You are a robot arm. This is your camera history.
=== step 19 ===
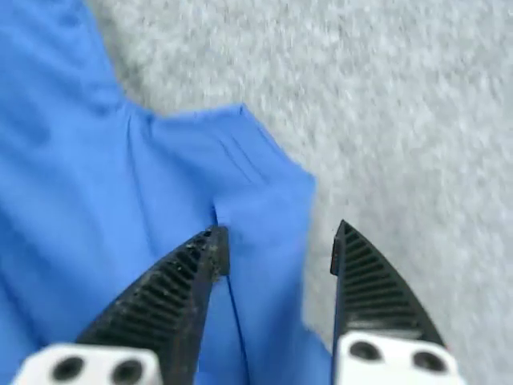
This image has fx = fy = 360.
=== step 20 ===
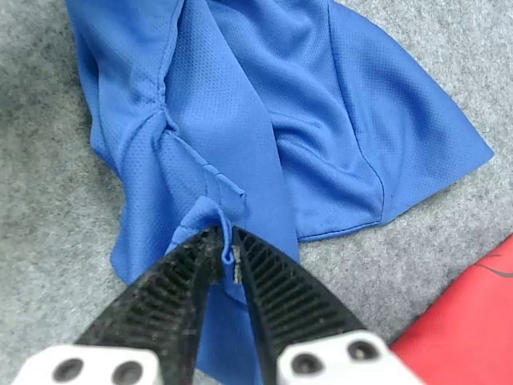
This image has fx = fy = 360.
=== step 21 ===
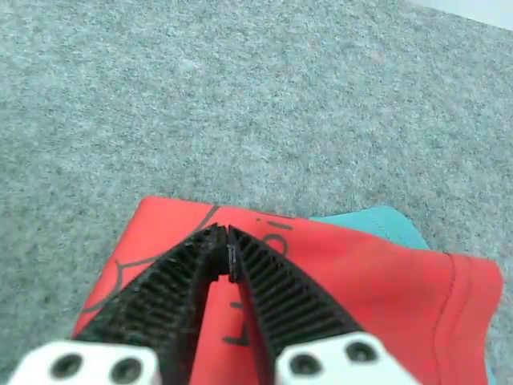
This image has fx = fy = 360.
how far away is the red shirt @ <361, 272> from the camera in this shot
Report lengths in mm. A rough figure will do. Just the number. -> 145
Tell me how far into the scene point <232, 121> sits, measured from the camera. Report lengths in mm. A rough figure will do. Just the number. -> 222
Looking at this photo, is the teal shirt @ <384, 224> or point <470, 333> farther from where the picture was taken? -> teal shirt @ <384, 224>
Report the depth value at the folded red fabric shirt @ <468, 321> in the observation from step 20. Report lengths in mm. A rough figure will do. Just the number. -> 177
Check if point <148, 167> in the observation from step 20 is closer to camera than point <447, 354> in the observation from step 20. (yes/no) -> Yes
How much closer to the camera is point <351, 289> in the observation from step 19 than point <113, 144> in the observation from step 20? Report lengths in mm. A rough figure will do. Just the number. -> 46
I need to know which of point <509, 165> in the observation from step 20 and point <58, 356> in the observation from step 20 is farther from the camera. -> point <509, 165> in the observation from step 20
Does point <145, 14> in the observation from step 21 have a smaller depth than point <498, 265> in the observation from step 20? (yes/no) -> No
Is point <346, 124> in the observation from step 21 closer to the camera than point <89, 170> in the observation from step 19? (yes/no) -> No
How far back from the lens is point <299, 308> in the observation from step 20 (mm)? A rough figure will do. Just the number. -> 94
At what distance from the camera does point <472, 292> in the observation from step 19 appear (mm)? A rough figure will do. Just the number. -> 206
